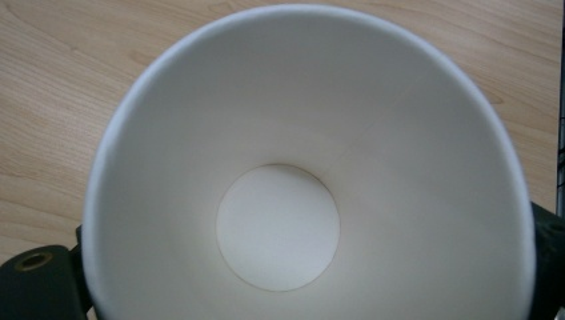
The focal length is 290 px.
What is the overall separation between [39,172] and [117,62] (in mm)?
79

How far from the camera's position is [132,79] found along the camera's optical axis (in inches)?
7.08

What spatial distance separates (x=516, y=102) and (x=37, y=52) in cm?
31.5

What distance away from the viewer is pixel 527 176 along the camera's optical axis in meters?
0.18

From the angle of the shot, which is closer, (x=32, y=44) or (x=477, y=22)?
(x=32, y=44)

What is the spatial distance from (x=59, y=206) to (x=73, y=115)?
5.4cm

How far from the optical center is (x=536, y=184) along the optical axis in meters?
0.18

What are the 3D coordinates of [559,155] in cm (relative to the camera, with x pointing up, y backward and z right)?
(0.3, -18.6, 17.9)

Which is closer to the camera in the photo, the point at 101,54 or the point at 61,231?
the point at 61,231

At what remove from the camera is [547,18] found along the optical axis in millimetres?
226

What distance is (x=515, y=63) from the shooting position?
0.21 metres

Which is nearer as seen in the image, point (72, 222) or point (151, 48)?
point (72, 222)

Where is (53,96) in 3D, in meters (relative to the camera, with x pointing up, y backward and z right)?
(0.038, -0.172, -0.137)

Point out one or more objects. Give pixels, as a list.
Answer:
- white paper cup (280, 200)

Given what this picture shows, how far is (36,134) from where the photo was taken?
0.537 ft

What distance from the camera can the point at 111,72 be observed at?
0.592 feet

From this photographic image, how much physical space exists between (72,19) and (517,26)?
0.32m

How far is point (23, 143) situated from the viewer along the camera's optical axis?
0.529ft
